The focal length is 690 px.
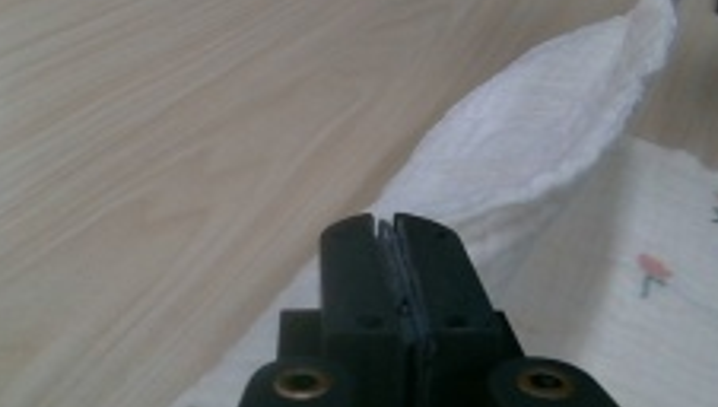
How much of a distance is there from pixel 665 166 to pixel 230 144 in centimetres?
21.3

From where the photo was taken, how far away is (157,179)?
0.893ft

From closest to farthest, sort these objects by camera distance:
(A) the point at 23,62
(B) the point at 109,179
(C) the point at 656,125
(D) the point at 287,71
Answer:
(B) the point at 109,179 < (A) the point at 23,62 < (D) the point at 287,71 < (C) the point at 656,125

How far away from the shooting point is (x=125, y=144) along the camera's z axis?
284mm

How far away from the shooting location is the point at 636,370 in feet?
0.814

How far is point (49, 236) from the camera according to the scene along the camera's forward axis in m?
0.240

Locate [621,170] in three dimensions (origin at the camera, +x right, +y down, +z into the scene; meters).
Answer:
(0.125, -0.016, 0.339)

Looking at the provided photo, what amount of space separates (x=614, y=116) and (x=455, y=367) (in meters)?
0.153

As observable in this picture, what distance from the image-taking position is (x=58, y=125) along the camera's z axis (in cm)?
28.4

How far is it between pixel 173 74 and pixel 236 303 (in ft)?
0.459

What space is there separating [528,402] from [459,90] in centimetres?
30.8

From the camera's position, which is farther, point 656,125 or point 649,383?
point 656,125

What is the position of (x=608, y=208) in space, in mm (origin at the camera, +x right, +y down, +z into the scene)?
(110, 2, 314)

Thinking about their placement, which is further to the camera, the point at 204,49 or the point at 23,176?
the point at 204,49

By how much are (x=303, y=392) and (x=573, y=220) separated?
0.251 metres

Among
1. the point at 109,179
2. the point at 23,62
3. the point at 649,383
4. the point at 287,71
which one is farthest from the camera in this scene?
the point at 287,71

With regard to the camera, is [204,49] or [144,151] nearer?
[144,151]

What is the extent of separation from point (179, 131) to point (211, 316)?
100 millimetres

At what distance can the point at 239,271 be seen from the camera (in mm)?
246

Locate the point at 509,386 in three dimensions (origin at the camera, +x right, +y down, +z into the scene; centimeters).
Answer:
(1.5, 1.9, 7.2)

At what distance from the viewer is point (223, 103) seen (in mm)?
318

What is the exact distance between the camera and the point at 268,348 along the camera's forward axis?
20.9cm

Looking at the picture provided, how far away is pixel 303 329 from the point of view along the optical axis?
9.0cm
